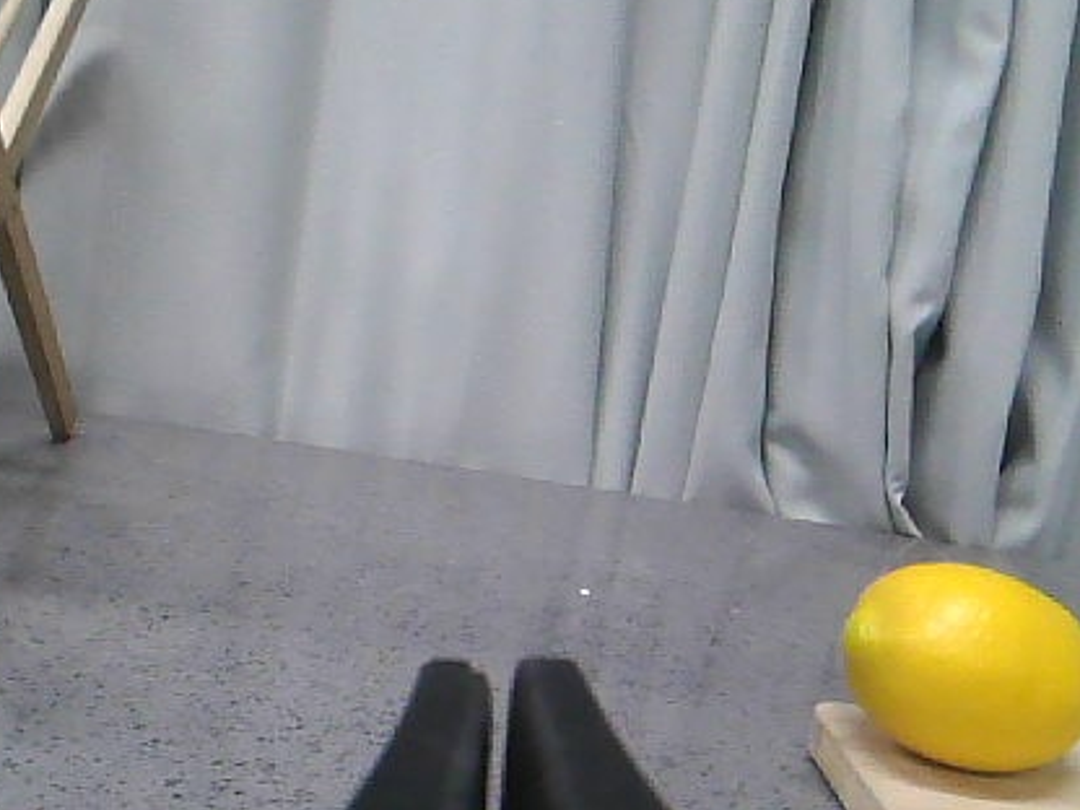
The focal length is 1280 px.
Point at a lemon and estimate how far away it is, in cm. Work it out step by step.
Pixel: (972, 665)
Edges: (940, 761), (1003, 574)
Apparent span = sqrt((1003 - 940)**2 + (761 - 574)**2) = 197 px
True span ~ 6.3 cm
Depth = focal length * true span / apparent span = 1280 * 6.3 / 197 = 40.9 cm
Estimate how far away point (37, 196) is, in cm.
74.3
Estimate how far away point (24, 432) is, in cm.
70.6
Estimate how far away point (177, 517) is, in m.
0.607
